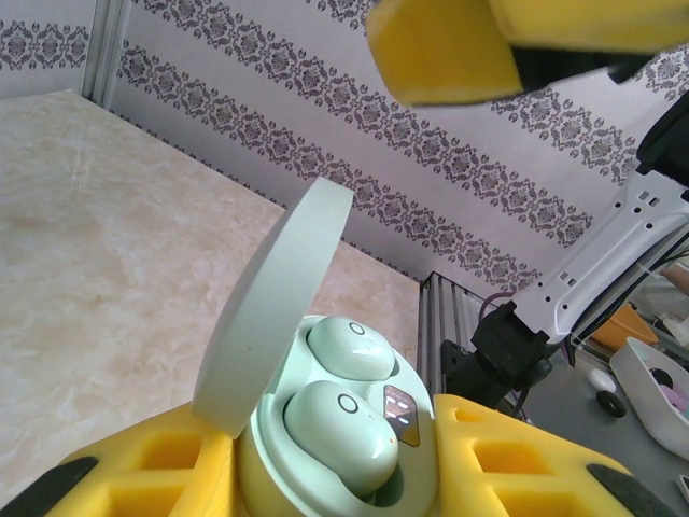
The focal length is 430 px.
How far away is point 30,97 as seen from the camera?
2.147 feet

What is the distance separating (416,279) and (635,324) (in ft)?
1.819

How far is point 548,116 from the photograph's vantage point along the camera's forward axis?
0.674 meters

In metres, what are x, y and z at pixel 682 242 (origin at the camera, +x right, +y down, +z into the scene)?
(0.568, -0.031, 0.690)

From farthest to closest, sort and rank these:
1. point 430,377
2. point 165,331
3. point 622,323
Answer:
point 622,323
point 430,377
point 165,331

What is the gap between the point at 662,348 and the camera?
45.91 inches

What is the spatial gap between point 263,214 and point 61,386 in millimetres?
420

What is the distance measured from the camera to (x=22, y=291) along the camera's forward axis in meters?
0.383

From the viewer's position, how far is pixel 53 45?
66.6cm

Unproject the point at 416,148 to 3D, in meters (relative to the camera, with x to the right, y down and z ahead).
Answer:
(0.137, -0.198, 0.736)

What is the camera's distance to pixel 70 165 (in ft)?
1.849

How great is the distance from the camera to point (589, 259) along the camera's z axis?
1.413 ft

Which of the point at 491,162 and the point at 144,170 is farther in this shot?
the point at 491,162

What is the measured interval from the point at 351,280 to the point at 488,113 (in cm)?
35.3

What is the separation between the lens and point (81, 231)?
0.478 m

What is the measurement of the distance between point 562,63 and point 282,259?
0.145 meters

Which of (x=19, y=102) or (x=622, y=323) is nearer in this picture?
(x=19, y=102)

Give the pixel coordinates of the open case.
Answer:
(269, 323)
